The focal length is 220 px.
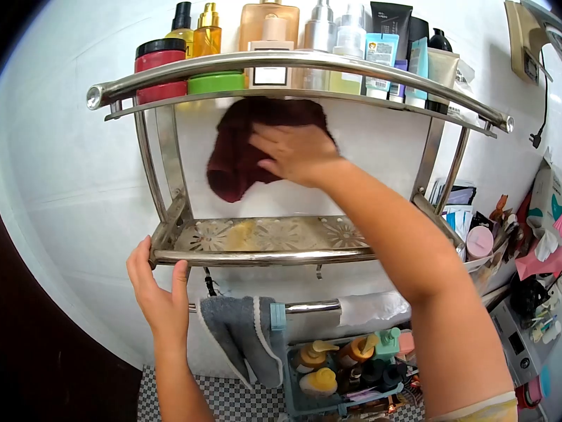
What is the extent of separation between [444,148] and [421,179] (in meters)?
0.081

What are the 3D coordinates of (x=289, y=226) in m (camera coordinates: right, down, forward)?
(0.013, 0.026, 0.349)

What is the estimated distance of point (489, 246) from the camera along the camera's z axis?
320mm

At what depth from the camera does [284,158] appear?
286mm

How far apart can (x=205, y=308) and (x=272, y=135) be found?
28.5 cm

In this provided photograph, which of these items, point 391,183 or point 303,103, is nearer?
point 303,103

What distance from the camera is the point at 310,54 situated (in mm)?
133

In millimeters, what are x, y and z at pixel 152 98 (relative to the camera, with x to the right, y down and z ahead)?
(-138, -119, 175)

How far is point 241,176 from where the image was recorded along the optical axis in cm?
30.0

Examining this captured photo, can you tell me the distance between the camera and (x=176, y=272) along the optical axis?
0.774ft

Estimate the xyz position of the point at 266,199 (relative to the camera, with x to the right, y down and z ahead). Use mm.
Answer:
(-26, -19, 373)

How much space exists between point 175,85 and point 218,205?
230mm

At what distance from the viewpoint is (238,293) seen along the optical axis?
0.501 metres

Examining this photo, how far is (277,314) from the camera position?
31.0cm

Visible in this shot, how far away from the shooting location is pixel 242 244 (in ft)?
1.037

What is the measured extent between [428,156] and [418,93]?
18.5cm

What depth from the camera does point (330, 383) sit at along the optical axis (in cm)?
41.4

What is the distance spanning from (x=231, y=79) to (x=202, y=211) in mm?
255

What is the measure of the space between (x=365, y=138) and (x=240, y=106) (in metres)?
0.197
